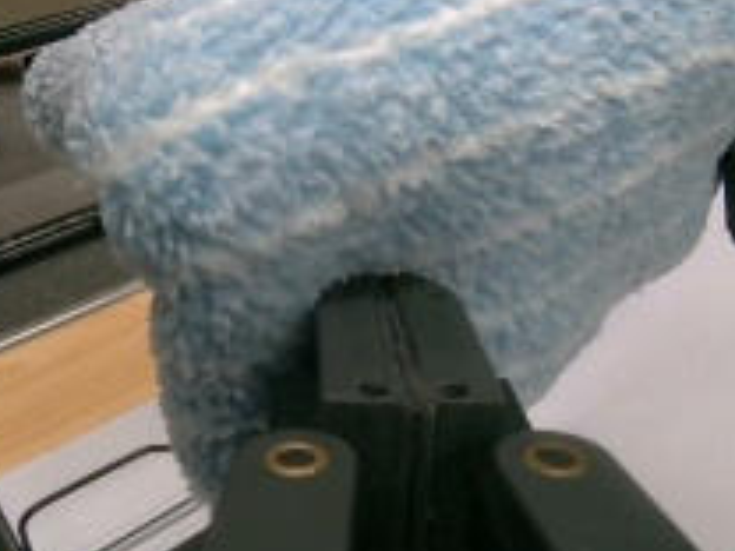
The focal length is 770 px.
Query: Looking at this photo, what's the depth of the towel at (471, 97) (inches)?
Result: Roughly 4.3 inches from the viewpoint.
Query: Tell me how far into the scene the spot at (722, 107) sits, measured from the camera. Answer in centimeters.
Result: 13.4 centimeters, roughly.
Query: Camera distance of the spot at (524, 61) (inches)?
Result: It's roughly 4.5 inches from the lens.
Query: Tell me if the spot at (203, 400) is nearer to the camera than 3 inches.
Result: No
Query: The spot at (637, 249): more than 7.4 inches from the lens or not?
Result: No
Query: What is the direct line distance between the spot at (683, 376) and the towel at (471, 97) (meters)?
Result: Roughly 0.377 meters in a straight line.
